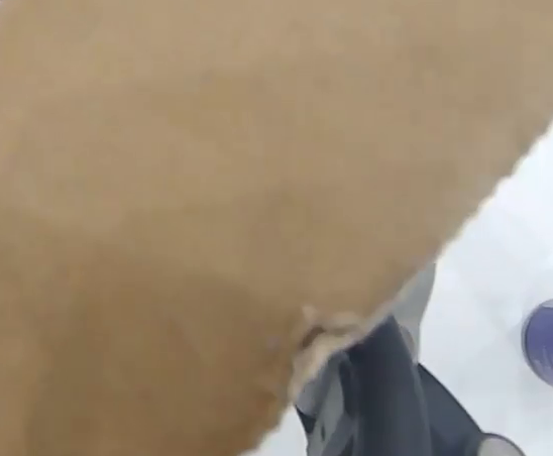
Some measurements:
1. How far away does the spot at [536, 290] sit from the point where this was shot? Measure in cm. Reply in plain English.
The spot at [536, 290] appears at a camera distance of 25.5 cm.
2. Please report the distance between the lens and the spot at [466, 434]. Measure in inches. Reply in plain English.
Seen from the camera, the spot at [466, 434] lies at a depth of 3.1 in.
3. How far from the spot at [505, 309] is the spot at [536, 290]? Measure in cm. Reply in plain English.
Taking depth into account, the spot at [536, 290] and the spot at [505, 309] are 1.8 cm apart.
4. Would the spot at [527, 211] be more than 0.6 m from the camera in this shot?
no
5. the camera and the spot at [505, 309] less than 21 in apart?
yes
